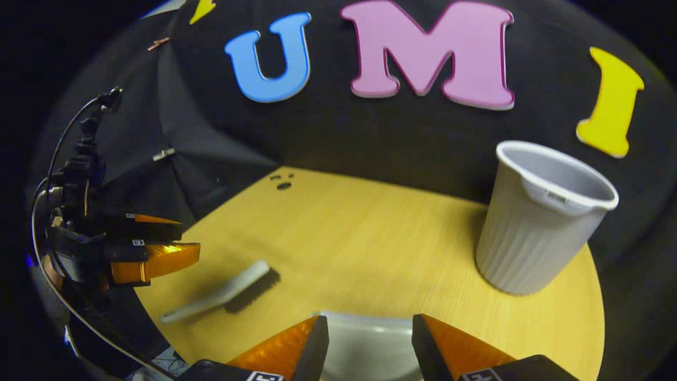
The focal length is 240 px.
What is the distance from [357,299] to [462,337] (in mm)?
270

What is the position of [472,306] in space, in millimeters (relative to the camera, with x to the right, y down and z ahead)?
(213, 206, 278)

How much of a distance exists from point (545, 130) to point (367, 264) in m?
0.465

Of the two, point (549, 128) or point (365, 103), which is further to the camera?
point (365, 103)

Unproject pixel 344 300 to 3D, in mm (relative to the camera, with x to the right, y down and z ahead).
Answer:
(5, 202, 335)

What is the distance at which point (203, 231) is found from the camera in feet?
1.816

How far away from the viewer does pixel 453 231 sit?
1.466 feet

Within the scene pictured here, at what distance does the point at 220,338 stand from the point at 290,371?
324 millimetres

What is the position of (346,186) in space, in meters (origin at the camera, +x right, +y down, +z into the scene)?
(0.022, -0.013, 0.661)

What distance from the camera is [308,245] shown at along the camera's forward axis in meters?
0.464

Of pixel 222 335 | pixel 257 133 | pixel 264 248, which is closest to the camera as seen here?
pixel 222 335

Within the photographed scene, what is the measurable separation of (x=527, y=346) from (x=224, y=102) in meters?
1.004

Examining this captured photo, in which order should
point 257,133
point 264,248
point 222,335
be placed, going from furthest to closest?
point 257,133
point 264,248
point 222,335

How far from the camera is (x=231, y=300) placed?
34.5 cm

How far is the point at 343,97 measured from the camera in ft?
1.644

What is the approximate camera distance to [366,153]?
0.583 m

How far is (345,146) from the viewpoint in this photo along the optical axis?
0.600 m

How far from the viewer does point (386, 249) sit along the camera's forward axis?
429mm

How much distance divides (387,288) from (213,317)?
326mm

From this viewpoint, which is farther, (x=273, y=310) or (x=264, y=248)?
(x=264, y=248)

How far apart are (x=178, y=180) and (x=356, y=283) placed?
2.706 feet

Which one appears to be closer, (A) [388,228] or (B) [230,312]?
(B) [230,312]

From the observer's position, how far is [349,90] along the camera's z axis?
1.583 feet
